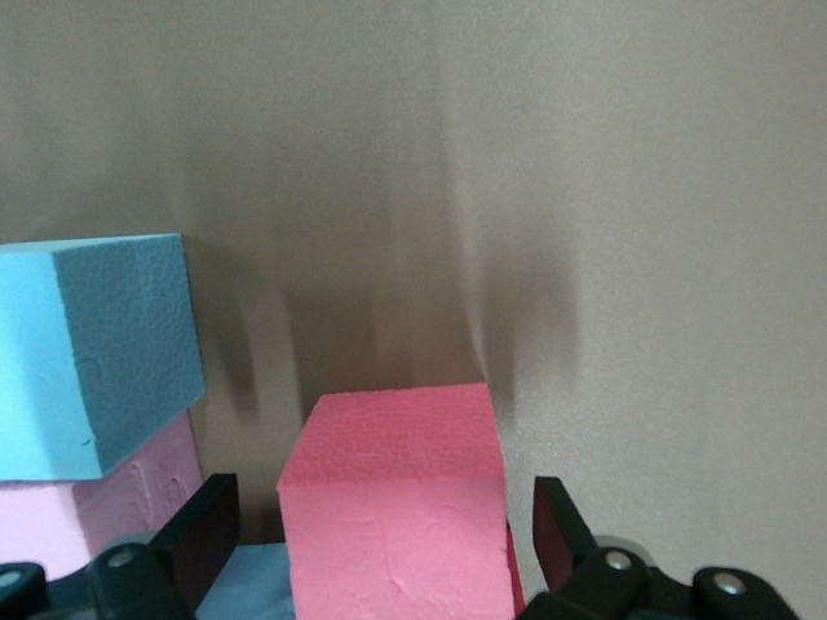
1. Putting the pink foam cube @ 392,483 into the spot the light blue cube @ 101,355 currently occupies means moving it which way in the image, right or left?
Left.
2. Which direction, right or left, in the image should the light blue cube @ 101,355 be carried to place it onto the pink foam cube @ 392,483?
Right.
